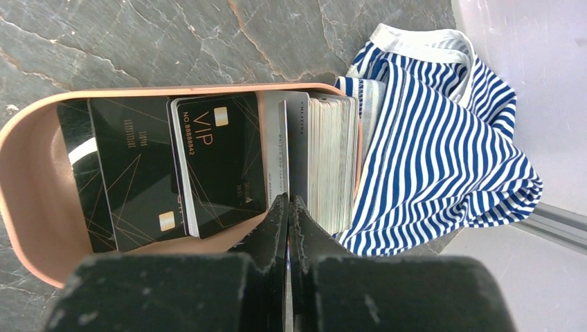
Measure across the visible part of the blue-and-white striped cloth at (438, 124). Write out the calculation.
Actual size ≈ 18.3 cm
Edge pixels: (438, 30), (439, 235)
Size in the image = √((439 - 438)² + (235 - 30)²) = 205 px
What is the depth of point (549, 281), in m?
0.31
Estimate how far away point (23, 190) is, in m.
0.14
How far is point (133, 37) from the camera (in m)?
0.17
